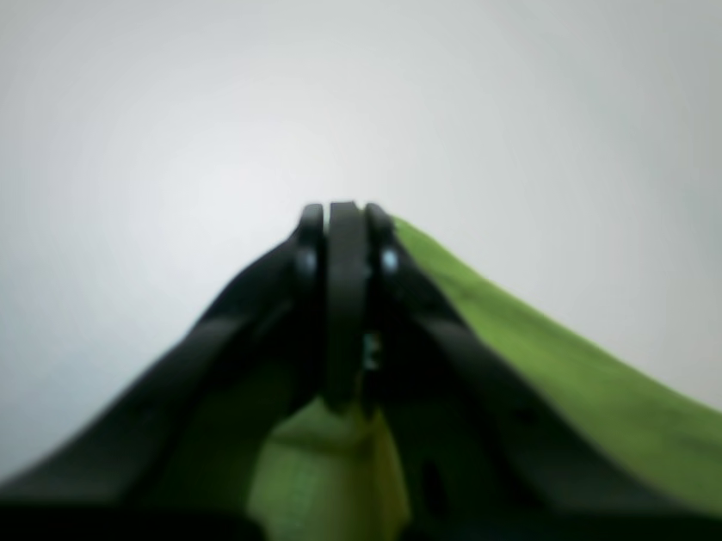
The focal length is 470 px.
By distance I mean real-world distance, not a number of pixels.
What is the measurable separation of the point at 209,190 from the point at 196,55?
0.144ft

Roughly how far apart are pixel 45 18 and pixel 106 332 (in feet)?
0.31

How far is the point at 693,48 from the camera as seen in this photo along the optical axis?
193 millimetres

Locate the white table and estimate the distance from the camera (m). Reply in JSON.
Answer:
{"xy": [32, 163], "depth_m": 0.112}

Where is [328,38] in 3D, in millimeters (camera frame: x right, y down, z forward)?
(-11, -74, 147)

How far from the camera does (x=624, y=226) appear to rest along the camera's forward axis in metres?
0.16

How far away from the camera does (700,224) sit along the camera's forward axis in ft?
0.55

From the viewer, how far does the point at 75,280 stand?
0.354 ft

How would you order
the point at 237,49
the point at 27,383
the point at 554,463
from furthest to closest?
1. the point at 237,49
2. the point at 27,383
3. the point at 554,463

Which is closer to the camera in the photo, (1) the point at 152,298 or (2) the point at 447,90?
(1) the point at 152,298

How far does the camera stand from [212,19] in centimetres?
13.9

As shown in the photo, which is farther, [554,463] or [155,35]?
[155,35]

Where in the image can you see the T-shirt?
(632, 414)

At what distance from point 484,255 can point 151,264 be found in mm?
92

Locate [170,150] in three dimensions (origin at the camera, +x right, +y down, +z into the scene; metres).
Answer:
(-0.051, -0.032, 0.123)

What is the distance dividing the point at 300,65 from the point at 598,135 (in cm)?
10.4

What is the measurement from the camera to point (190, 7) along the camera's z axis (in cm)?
13.8

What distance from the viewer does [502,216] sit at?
145 millimetres

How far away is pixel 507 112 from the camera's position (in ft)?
0.52
